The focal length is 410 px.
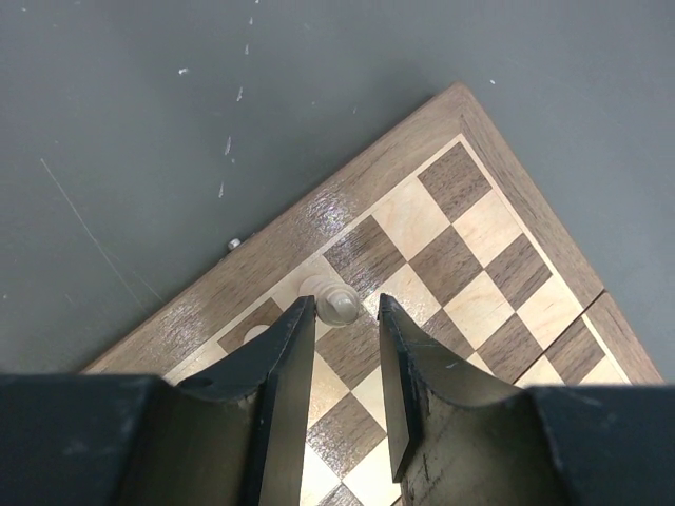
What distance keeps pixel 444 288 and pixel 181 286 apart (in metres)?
0.131

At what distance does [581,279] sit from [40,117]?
286 millimetres

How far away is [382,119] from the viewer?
22.6 centimetres

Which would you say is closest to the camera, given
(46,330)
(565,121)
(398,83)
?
(46,330)

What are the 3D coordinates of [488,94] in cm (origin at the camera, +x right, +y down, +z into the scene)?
(8.6, -9.4, 24.2)

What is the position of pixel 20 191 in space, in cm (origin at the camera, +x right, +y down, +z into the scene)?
(-14.7, -2.8, 18.6)

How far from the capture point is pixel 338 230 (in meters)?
0.195

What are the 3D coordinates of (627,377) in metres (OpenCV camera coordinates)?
(0.165, 0.072, 0.236)

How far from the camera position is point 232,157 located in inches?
8.17

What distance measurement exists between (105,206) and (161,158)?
0.034 metres

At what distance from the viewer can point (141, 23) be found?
0.646 feet

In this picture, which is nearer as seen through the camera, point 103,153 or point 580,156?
point 103,153

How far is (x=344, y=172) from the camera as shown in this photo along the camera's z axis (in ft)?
0.645

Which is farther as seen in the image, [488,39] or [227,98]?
[488,39]

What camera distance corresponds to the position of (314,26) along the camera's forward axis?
0.217 metres

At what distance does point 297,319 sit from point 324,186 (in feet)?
0.307

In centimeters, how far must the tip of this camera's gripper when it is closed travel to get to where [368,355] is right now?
5.9

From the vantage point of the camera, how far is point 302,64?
0.216 metres

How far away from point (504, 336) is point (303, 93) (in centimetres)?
16.6

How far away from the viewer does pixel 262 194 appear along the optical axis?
21.1 cm

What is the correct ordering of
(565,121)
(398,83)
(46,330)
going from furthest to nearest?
(565,121) → (398,83) → (46,330)

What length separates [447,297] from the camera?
209 mm

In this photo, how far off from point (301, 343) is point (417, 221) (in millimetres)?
118

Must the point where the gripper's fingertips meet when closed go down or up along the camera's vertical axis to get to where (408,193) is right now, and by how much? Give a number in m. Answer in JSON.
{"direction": "up", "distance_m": 0.049}

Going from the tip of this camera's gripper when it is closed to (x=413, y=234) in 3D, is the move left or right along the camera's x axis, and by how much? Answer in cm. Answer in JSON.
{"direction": "right", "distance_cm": 3.4}

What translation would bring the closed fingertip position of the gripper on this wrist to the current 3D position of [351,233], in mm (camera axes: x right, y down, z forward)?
(3, -29, 48)
